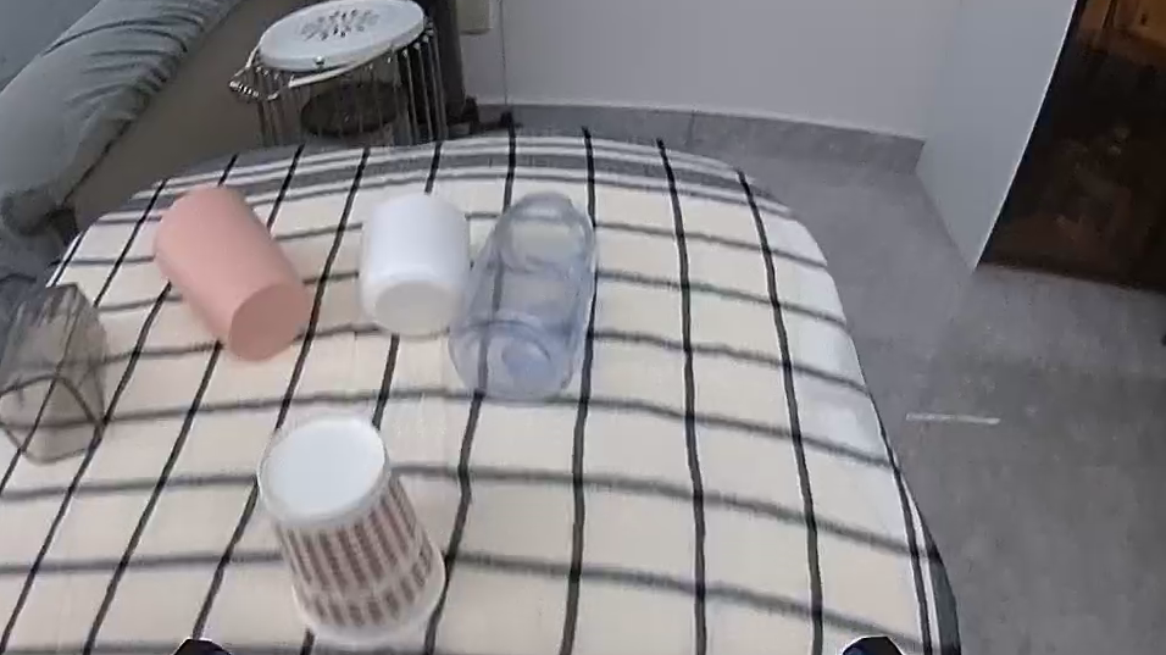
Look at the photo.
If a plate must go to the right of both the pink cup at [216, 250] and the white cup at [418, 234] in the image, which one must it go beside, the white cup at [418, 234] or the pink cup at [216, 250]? the white cup
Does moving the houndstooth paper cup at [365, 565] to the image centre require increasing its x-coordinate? yes
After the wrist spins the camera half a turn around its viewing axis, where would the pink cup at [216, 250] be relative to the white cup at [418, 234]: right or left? right
